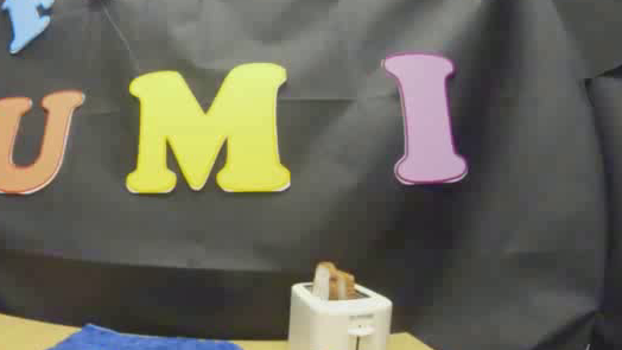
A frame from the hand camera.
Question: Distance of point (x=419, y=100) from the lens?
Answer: About 73.3 centimetres from the camera.

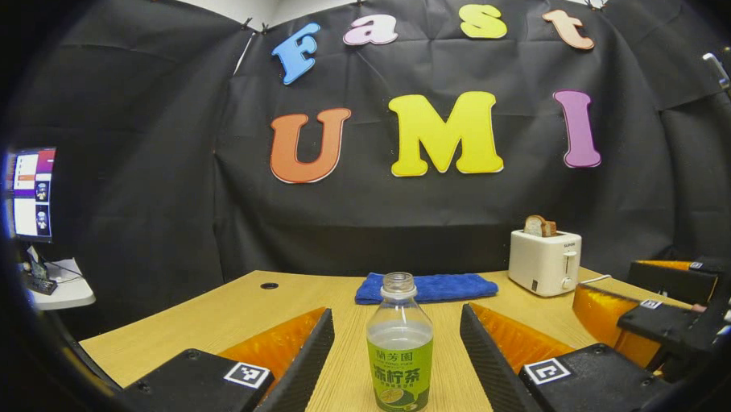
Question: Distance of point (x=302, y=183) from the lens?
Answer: About 79.6 centimetres from the camera.

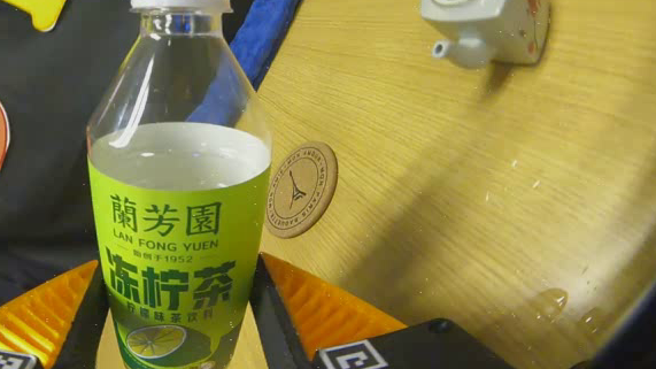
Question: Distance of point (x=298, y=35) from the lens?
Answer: About 44.0 centimetres from the camera.

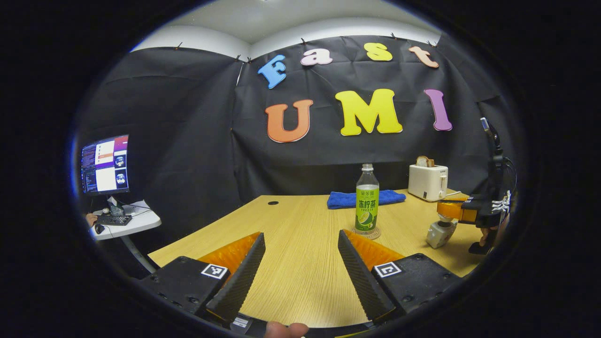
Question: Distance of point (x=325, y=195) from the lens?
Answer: About 74.6 centimetres from the camera.

